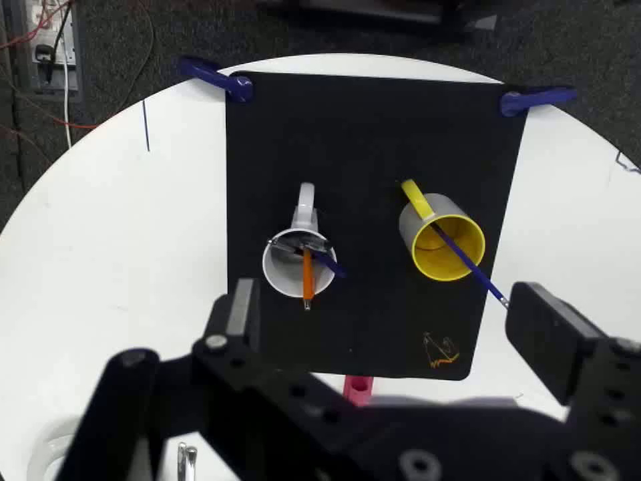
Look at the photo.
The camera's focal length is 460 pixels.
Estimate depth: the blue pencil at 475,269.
around 53.5 cm
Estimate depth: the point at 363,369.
around 70.7 cm
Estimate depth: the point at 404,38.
around 123.7 cm
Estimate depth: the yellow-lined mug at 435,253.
around 61.5 cm
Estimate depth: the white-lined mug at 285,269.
around 59.9 cm
